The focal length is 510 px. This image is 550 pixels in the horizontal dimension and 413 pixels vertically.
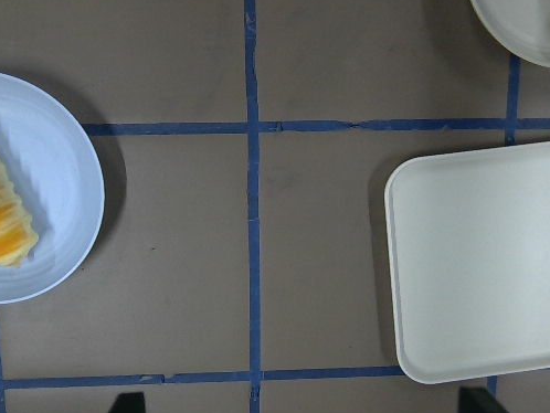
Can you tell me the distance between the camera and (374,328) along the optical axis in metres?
0.498

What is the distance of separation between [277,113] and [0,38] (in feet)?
0.811

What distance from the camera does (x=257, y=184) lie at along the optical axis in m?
0.469

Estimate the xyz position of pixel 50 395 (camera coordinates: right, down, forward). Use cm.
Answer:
(-21.7, 18.3, 48.5)

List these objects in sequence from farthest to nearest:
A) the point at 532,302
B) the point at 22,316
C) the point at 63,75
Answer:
the point at 532,302 → the point at 22,316 → the point at 63,75

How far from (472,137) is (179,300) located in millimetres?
313

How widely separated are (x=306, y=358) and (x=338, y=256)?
10.6 cm

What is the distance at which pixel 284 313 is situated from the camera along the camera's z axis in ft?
1.605

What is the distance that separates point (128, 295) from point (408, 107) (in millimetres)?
311

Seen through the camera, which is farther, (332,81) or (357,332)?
(357,332)

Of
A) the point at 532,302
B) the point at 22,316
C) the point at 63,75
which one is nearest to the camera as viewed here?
the point at 63,75

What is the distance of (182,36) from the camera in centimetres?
44.4

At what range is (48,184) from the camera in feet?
1.482

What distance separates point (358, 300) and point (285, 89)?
0.691ft

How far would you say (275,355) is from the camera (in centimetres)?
49.5

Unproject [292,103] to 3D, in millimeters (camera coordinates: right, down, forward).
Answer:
(15, -93, 460)

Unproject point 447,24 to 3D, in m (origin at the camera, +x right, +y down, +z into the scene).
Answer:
(0.154, -0.162, 0.459)

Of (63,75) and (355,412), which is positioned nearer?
(63,75)

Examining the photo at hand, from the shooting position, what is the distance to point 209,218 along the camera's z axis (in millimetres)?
470

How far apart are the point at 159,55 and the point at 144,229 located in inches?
6.12

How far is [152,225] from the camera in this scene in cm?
46.8

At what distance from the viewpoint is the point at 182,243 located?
47.2cm

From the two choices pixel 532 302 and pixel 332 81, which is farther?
pixel 532 302
